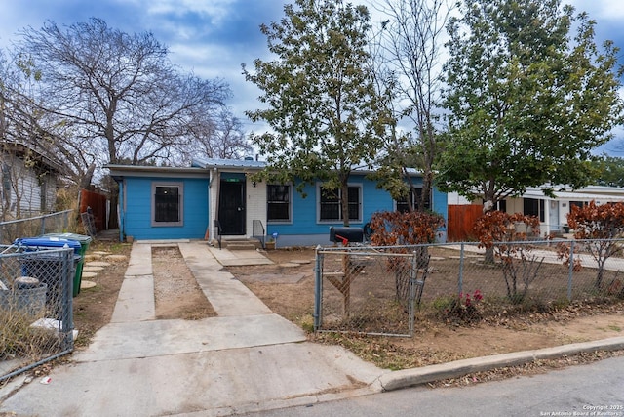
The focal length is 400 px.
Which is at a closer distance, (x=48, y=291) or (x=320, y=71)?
(x=48, y=291)

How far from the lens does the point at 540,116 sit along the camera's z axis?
855 centimetres

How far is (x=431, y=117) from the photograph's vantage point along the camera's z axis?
325 inches

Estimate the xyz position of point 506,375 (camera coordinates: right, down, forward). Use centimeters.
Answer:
(200, 172, 413)

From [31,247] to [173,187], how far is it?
913cm

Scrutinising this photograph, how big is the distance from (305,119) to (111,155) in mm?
14103

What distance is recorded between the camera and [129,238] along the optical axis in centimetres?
1380

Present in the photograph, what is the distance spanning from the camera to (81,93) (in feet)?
63.6

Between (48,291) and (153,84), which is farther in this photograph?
(153,84)

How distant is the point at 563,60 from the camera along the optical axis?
912 centimetres

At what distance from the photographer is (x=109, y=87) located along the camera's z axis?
1980 cm

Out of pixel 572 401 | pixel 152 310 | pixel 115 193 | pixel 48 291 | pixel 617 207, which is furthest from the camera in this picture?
pixel 115 193

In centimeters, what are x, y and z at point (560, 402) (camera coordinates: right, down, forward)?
(217, 170, 351)

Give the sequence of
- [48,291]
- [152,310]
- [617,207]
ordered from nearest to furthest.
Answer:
[48,291] → [152,310] → [617,207]

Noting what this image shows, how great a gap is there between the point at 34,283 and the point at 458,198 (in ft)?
65.8

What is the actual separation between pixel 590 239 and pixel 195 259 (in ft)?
29.3

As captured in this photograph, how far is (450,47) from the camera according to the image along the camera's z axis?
9562mm

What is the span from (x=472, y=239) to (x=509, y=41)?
8.61m

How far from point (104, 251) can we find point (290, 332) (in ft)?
28.9

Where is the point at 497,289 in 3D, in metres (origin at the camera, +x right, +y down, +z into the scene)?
(3.17, 1.38, 6.84)

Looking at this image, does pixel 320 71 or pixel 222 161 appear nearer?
pixel 320 71

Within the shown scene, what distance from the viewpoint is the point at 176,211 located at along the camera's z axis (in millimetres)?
14414

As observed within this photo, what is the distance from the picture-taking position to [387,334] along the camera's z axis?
494 centimetres
